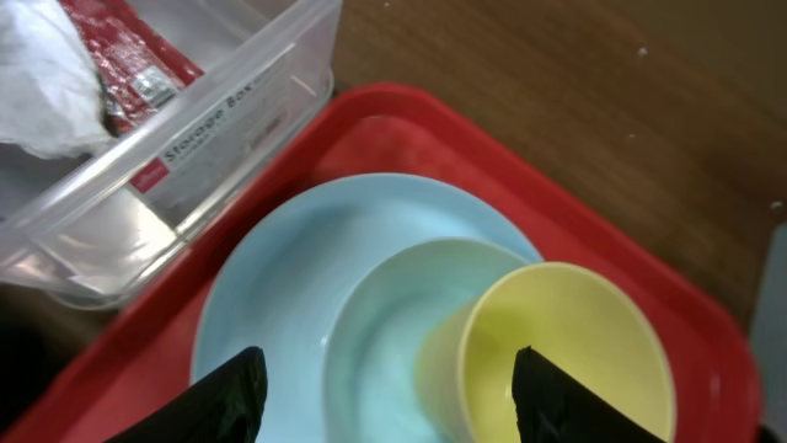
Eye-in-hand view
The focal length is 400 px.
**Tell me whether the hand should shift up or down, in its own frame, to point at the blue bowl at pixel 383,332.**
down

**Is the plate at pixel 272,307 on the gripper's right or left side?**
left

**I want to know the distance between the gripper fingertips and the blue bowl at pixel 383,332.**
roughly 11.2 centimeters

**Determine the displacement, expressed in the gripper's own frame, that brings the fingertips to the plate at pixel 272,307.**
5.9 centimeters to the left, 5.0 centimeters down, 8.9 centimeters forward

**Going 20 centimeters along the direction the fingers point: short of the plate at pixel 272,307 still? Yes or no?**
no

